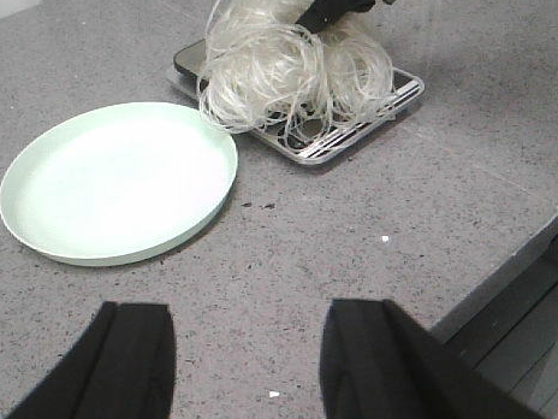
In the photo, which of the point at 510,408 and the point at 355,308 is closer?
the point at 510,408

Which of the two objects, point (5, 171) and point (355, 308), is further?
point (5, 171)

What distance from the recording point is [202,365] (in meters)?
0.344

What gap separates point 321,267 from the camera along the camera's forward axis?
15.47 inches

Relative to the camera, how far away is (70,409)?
80mm

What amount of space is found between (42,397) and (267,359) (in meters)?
0.271

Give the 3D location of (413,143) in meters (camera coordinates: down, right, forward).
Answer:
(-0.053, 0.108, 0.483)

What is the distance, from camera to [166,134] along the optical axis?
0.502m

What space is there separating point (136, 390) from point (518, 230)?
1.211 ft

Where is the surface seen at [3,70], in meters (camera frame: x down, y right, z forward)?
(-0.148, -0.294, 0.619)

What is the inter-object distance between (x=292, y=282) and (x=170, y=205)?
0.385 feet

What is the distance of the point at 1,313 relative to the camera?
0.380 m

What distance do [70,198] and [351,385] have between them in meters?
0.401

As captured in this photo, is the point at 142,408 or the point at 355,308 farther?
the point at 355,308

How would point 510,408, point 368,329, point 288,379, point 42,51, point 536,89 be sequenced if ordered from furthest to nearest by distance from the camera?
point 42,51 > point 536,89 > point 288,379 > point 368,329 > point 510,408

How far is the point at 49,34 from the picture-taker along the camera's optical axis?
2.207 feet

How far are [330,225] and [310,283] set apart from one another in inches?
2.16

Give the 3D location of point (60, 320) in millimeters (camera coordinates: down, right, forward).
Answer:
(71, -140, 372)

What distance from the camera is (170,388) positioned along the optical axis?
106 mm

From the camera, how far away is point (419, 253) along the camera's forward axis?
39.7 centimetres

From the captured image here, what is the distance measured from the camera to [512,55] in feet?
1.864

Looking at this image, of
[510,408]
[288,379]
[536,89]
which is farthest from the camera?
[536,89]

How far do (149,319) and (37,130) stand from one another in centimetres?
47.9
